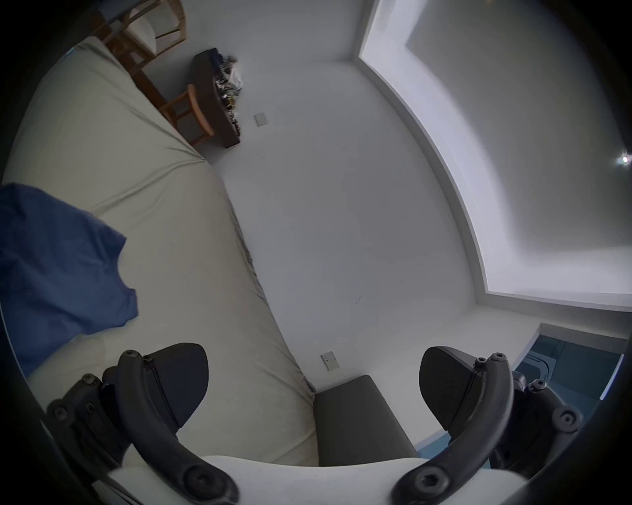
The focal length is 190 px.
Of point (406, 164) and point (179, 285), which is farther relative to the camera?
point (406, 164)

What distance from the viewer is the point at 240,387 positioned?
0.53 metres

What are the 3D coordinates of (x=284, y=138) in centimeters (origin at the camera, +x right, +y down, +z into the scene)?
(-27.4, -100.2, 142.7)

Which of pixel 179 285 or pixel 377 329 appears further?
pixel 377 329

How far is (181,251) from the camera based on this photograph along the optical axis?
0.56 metres

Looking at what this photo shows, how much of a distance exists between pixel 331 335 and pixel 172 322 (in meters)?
1.21

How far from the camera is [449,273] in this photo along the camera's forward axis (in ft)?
4.83

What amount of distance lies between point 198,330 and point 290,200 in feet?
3.76

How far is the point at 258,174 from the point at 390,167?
1141 mm

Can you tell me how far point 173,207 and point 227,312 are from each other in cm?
48.8

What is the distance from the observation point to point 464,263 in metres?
1.49

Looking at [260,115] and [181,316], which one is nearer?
[181,316]

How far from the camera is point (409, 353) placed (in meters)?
1.39

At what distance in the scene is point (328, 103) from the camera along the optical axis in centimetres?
147.0

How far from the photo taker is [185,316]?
45.1cm

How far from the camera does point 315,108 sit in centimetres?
145.9

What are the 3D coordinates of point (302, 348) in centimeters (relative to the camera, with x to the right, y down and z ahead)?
(-10.6, 76.0, 136.4)

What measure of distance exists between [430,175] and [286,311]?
5.913 ft

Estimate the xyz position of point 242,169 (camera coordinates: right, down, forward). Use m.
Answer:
(-0.619, -0.702, 1.394)

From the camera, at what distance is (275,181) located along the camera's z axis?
1.41 meters

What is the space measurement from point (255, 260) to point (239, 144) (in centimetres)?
104.9
